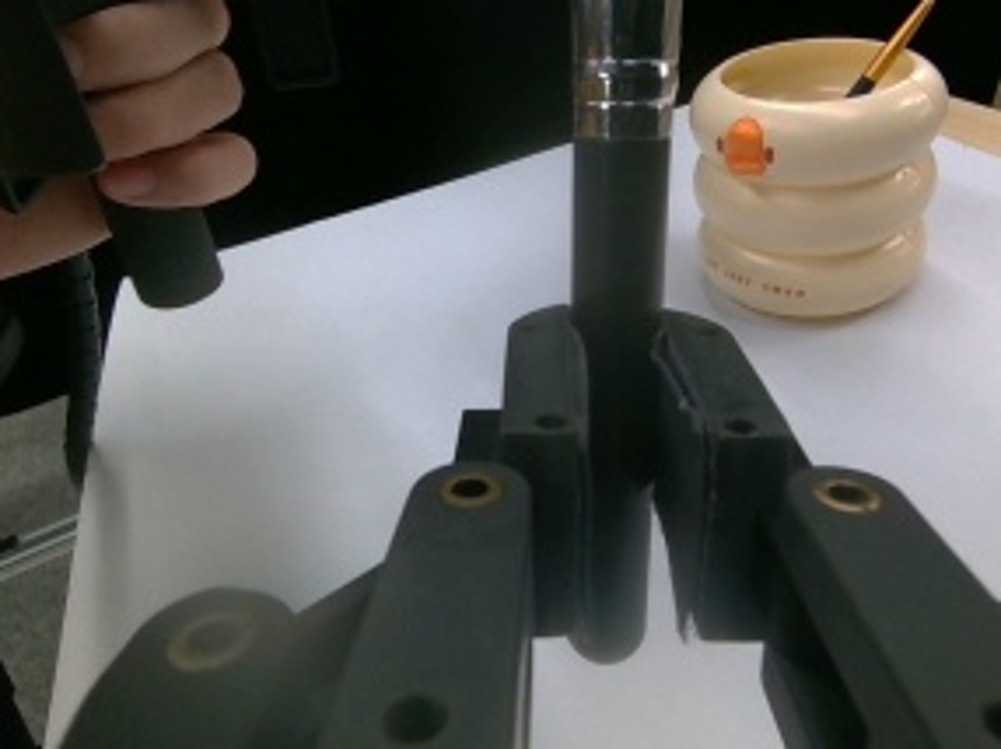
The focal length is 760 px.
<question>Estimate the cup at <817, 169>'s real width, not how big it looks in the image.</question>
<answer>96 millimeters</answer>
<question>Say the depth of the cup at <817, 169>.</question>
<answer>290 millimeters from the camera.</answer>
